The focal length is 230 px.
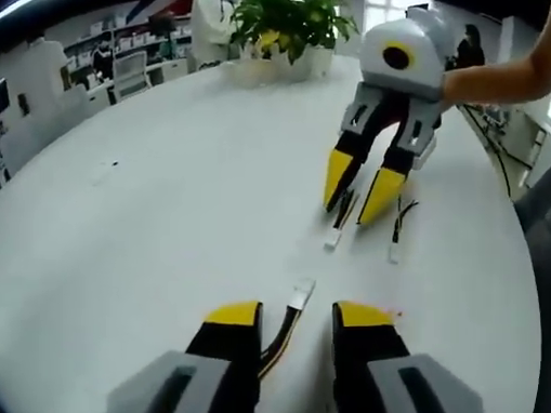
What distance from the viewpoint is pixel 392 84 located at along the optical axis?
0.543 ft

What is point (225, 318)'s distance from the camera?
0.308 feet

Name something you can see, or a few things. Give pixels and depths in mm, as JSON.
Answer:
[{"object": "white counter", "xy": [152, 210], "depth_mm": 224}]

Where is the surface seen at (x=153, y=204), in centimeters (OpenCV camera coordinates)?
(-13.8, -0.1, 23.1)

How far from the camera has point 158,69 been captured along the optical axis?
239.3 cm

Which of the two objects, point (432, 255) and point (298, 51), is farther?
point (298, 51)

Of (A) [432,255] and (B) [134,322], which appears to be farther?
(A) [432,255]

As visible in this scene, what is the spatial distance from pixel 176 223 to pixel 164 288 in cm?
7.1

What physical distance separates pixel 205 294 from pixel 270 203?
4.27 inches

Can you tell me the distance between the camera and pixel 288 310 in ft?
0.459

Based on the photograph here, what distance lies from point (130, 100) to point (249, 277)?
0.885m

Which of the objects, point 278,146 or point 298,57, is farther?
point 298,57

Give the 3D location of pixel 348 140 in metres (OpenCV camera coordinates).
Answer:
(0.062, -0.058, 0.185)

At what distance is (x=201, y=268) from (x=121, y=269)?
82 millimetres

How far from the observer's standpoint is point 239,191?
0.793ft

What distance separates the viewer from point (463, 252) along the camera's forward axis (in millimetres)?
162

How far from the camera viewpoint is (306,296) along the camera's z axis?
15.2cm

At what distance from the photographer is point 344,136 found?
187mm
